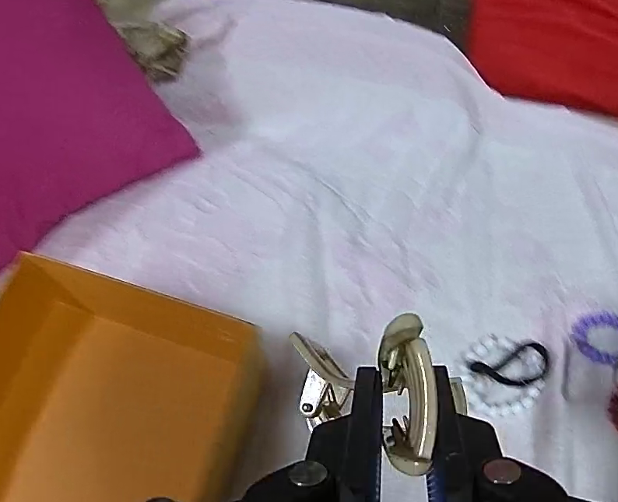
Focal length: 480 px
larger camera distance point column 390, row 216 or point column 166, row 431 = point column 390, row 216
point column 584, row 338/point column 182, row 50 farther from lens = point column 182, row 50
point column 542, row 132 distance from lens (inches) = 22.9
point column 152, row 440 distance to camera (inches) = 11.3
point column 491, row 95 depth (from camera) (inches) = 24.3
